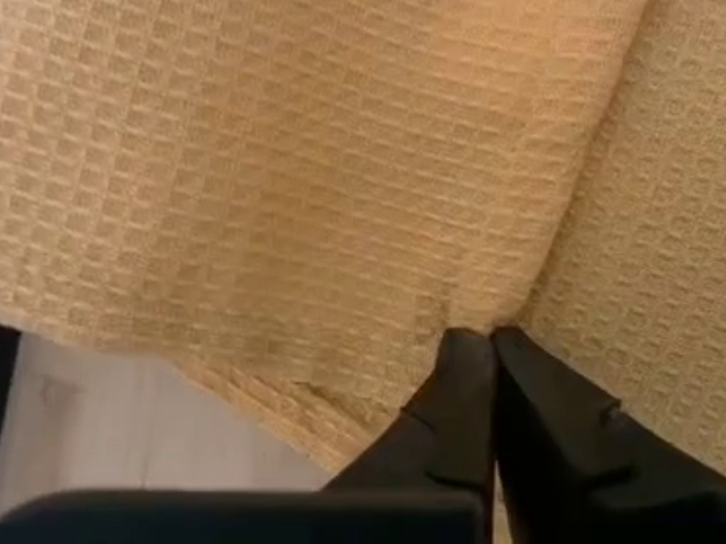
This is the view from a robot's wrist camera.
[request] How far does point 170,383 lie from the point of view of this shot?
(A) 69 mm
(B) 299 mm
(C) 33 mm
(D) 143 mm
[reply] (D) 143 mm
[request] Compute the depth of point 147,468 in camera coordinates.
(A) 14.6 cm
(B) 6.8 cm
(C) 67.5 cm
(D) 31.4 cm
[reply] (A) 14.6 cm
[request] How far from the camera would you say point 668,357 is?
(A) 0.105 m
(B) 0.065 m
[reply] (A) 0.105 m
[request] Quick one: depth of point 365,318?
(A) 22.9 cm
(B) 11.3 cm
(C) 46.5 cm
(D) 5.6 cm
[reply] (B) 11.3 cm
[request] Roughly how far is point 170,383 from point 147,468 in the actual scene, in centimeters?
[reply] 2.0 cm.
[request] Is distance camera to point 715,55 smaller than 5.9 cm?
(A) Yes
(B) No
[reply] (B) No
